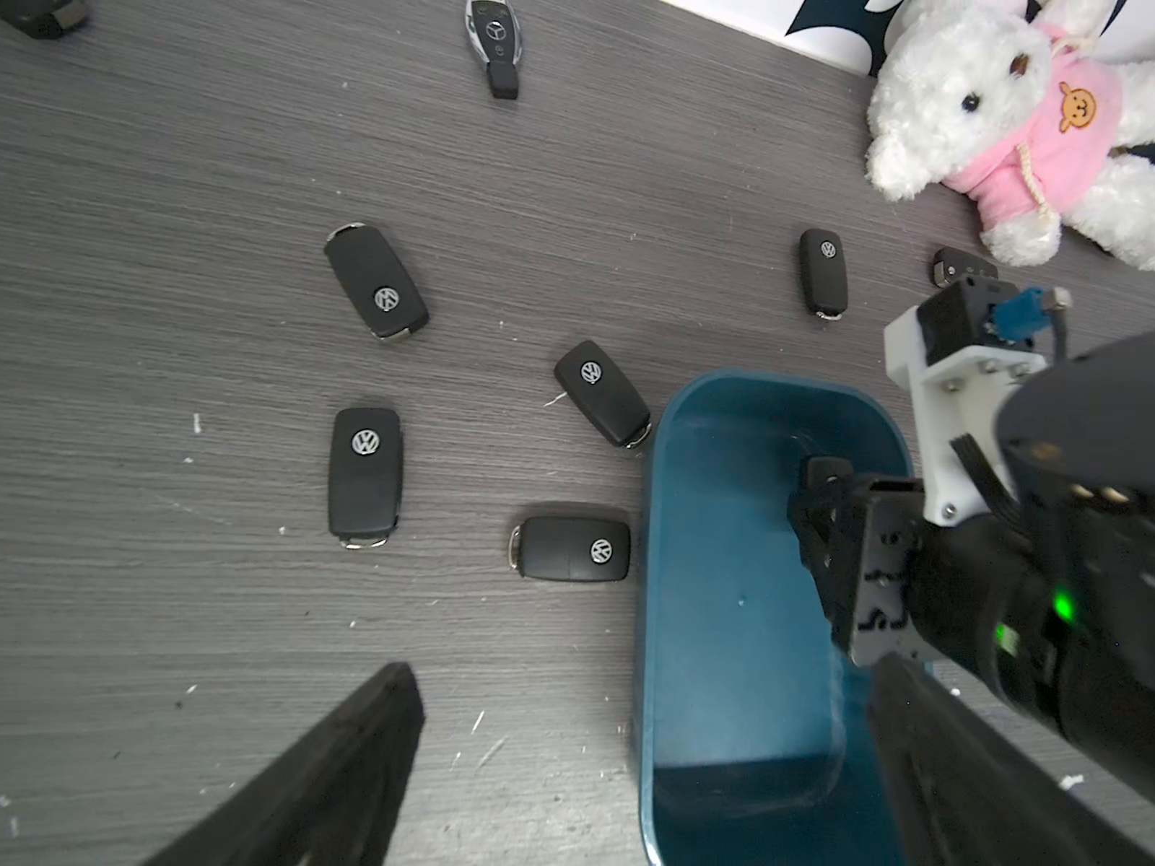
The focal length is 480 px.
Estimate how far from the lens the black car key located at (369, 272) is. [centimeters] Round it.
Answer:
28 cm
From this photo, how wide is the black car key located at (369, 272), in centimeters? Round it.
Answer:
3 cm
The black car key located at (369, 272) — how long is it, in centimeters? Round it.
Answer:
7 cm
